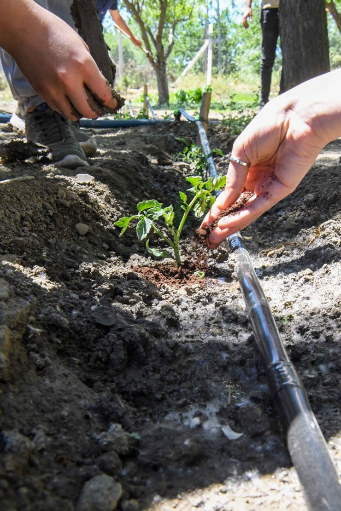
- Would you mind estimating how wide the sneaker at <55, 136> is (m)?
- about 0.09 meters
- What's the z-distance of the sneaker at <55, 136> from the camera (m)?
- about 1.45 meters
